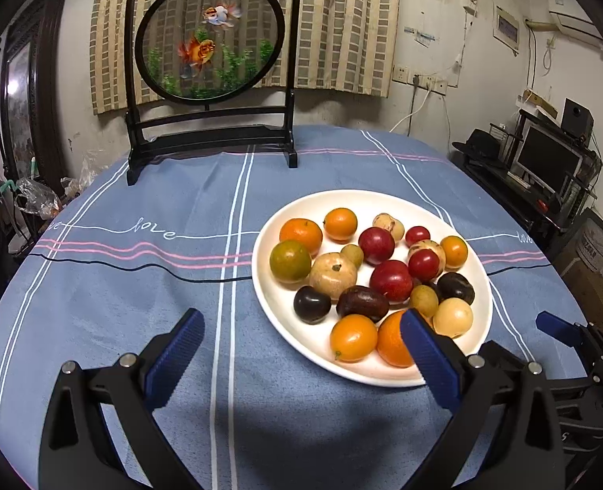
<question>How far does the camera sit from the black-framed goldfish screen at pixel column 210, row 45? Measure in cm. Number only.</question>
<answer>32.2</answer>
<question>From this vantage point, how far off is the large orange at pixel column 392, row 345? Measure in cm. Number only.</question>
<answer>15.8</answer>
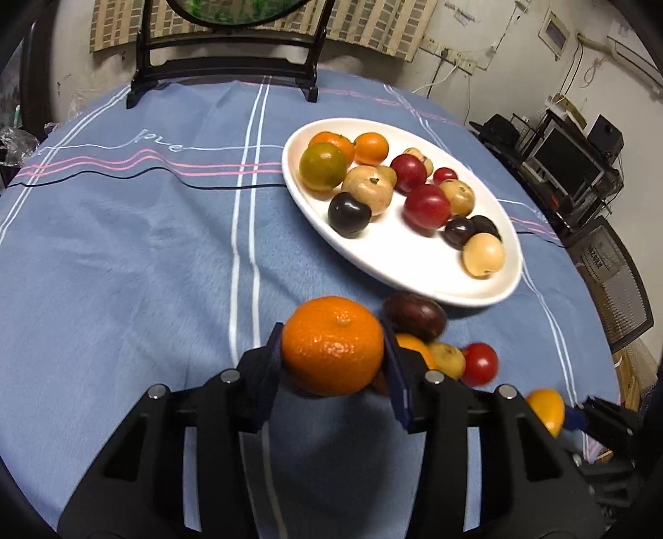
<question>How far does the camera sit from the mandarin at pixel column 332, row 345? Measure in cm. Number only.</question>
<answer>9.8</answer>
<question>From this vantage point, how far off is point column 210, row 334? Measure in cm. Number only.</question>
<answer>12.4</answer>
